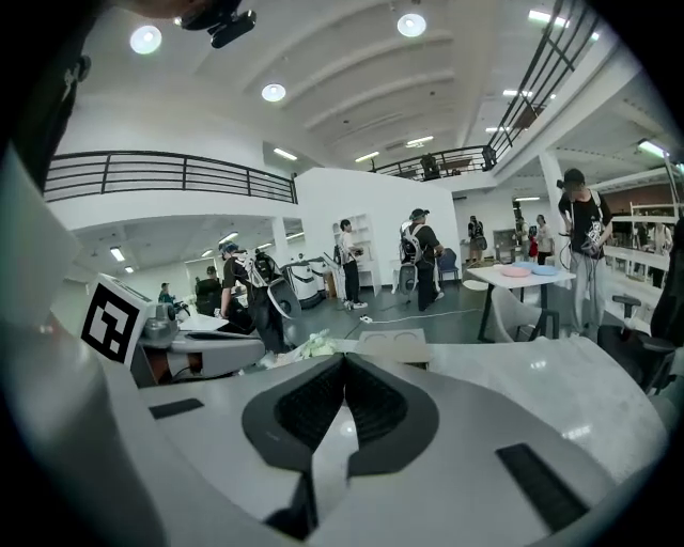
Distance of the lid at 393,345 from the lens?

~20.5in

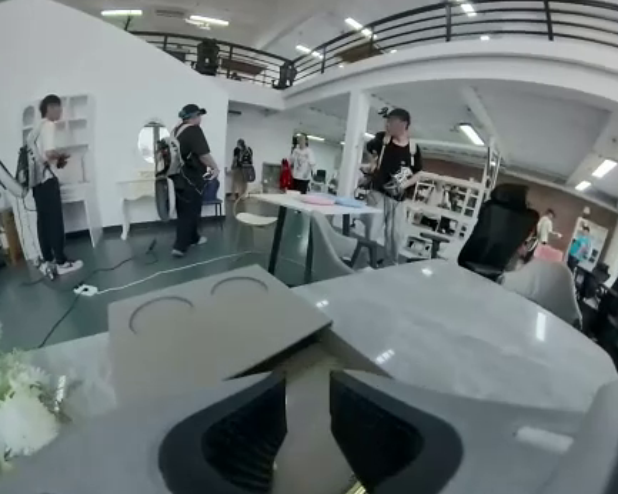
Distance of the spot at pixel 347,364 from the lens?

~9.2in

